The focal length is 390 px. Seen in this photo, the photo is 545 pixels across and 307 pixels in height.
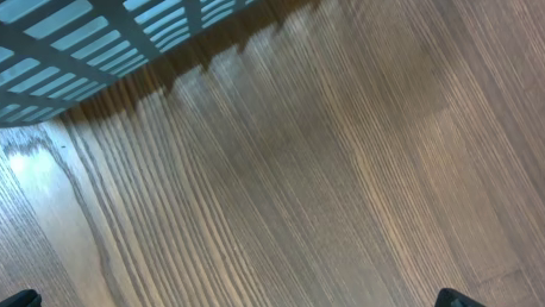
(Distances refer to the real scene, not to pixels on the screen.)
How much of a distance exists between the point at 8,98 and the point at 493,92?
0.379 metres

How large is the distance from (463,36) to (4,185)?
0.429 m

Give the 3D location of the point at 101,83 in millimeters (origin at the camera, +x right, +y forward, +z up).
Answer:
(-127, 279, 52)

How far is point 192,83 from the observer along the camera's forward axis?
33.8 centimetres

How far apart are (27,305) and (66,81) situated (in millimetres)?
171

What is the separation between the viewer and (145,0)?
17.6 centimetres

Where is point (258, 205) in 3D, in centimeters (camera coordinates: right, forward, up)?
(-1.3, 34.2, -4.6)

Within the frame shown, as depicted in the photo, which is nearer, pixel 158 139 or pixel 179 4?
pixel 179 4

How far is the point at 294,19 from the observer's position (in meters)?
0.348

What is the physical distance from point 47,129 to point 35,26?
0.704 ft

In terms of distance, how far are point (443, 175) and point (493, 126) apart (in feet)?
0.207

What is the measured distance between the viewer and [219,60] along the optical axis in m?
0.340

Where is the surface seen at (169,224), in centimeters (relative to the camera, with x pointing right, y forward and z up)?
(-9.2, 33.4, -6.3)

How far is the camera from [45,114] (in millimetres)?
276

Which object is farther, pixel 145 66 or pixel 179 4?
pixel 145 66

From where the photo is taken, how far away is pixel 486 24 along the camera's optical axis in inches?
14.42

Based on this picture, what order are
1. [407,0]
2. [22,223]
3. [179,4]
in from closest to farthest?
[179,4] → [22,223] → [407,0]

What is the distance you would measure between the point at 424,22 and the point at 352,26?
6.4 centimetres

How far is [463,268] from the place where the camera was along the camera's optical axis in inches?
14.23

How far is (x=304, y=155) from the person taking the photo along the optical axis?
0.347 metres

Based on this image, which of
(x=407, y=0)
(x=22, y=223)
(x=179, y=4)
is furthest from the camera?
(x=407, y=0)

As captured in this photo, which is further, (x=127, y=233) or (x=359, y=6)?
(x=359, y=6)

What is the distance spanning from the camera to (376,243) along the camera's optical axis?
353mm
